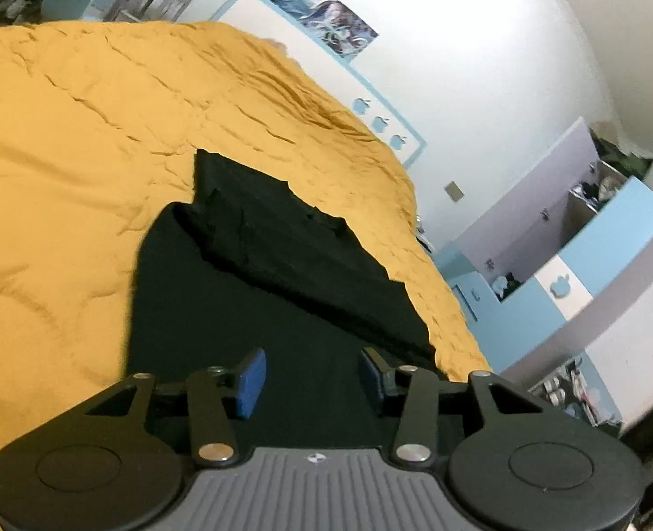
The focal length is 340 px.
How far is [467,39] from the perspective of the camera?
5.772 ft

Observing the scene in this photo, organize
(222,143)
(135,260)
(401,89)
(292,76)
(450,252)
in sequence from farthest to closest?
(450,252) > (401,89) > (292,76) > (222,143) > (135,260)

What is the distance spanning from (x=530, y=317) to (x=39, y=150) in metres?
2.157

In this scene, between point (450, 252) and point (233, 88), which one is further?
point (450, 252)

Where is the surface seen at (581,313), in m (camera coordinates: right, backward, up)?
(1.466, -1.519, -0.260)

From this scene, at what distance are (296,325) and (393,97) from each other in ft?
6.740

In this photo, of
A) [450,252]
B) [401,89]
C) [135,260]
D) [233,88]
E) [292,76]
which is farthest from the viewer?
[450,252]

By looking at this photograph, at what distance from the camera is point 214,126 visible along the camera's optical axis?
680mm

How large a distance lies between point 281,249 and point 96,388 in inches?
12.65

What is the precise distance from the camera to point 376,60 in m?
1.850

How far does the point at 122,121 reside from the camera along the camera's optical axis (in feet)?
1.339

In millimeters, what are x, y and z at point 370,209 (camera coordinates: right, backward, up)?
(168, -1285, 215)

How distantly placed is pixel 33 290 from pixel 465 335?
106.0cm

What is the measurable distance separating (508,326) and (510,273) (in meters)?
0.658

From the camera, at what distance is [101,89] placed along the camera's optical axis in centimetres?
41.3

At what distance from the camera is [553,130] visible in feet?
6.862

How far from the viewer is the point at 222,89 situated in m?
1.018

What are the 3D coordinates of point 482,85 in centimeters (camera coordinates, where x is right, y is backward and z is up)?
(109.3, -193.5, 125.6)

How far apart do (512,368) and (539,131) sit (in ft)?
5.864

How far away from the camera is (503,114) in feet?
6.704

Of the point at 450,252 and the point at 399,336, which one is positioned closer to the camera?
the point at 399,336

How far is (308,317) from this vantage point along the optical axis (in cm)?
38.4

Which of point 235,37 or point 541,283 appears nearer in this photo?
point 235,37
